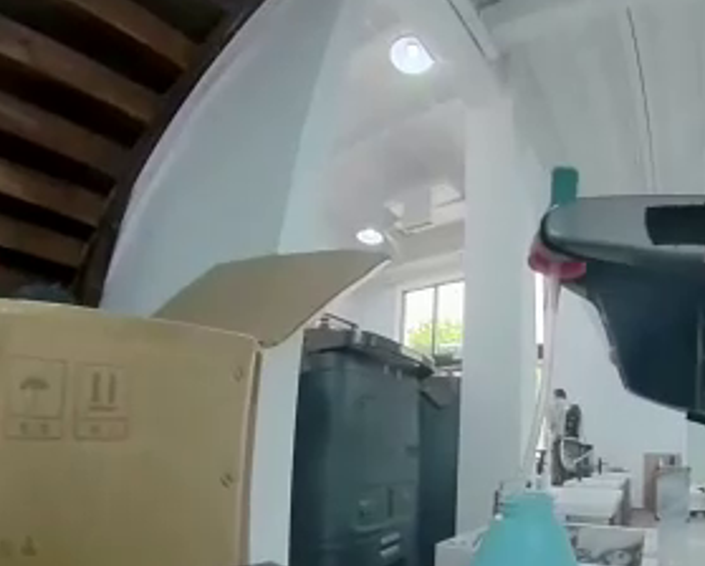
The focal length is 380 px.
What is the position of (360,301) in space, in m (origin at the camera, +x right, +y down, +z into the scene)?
(0.113, 0.286, 6.053)

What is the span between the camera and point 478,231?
1.53 m

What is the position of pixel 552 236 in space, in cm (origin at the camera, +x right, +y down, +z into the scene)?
(9.2, -2.6, 16.9)

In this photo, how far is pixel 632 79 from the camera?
1640 mm

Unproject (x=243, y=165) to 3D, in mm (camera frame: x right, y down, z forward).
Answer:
(-307, -336, 1121)

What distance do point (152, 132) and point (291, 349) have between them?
1.35 meters

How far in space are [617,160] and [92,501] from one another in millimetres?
2876

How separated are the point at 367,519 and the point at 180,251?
1.01 metres

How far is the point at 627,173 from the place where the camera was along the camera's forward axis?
7.290 ft

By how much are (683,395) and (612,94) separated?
229.6cm

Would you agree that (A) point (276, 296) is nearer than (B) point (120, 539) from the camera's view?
No

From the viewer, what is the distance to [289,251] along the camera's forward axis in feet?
2.77

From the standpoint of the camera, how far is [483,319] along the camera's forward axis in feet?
4.43

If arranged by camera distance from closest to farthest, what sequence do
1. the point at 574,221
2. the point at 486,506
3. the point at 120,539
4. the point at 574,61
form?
the point at 574,221 → the point at 120,539 → the point at 486,506 → the point at 574,61

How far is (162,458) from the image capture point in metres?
0.35

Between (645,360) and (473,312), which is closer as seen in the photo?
(645,360)

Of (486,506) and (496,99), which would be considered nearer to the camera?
(486,506)

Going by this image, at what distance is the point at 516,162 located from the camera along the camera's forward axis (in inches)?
61.24

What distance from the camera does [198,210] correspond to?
1260 mm

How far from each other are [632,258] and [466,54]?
1.77m

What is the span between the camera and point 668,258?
136 mm

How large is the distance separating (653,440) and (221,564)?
491.6 cm

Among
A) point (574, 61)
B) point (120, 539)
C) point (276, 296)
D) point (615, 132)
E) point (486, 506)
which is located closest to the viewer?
point (120, 539)
